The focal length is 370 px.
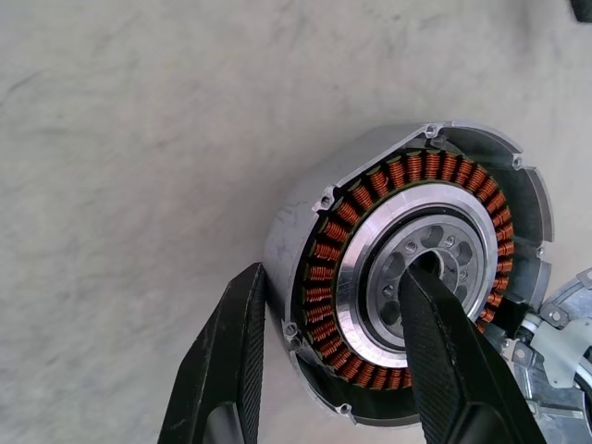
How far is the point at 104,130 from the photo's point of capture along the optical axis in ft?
0.30

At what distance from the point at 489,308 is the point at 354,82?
9.0 cm

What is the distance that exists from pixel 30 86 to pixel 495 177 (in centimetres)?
13.5

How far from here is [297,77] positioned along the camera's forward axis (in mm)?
107

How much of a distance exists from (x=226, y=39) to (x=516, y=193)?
10.4cm

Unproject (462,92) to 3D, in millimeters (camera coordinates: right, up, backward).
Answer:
(64, 49, -136)

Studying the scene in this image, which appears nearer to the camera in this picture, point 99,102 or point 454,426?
point 454,426

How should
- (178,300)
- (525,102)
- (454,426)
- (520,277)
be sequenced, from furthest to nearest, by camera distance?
(525,102), (520,277), (178,300), (454,426)

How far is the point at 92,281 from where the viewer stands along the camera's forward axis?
0.10m

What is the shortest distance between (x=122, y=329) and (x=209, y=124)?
62 mm

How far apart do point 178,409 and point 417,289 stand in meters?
0.06

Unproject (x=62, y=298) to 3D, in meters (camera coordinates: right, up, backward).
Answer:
(-0.060, -0.020, -0.094)

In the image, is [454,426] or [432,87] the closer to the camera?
[454,426]

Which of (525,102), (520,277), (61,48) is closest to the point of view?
(61,48)

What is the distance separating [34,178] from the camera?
0.284ft

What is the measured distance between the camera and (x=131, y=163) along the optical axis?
0.308 feet

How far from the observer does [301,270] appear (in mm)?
92

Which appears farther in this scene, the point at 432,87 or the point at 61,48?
the point at 432,87

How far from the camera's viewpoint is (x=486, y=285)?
113mm

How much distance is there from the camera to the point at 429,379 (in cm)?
7.3

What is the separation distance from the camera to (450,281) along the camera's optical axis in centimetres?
10.8

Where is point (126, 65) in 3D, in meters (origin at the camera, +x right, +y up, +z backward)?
(-0.041, 0.039, -0.090)

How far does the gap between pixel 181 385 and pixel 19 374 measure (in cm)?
6.1
